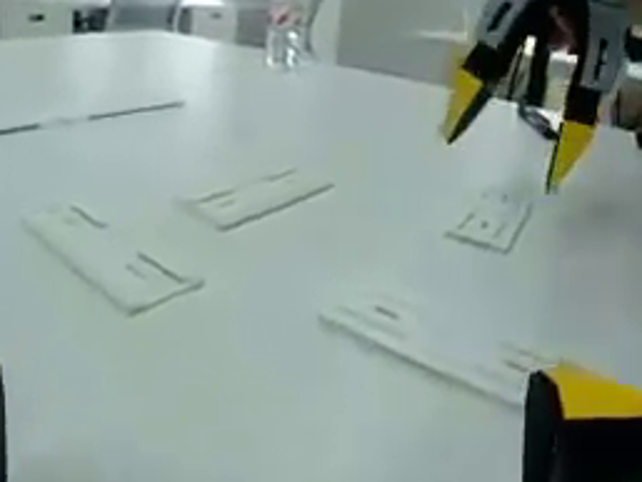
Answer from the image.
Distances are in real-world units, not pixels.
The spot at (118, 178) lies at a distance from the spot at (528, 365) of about 26 cm.
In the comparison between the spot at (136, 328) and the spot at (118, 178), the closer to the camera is the spot at (136, 328).
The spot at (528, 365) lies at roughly 20 cm from the camera.
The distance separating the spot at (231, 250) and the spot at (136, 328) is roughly 8 cm.
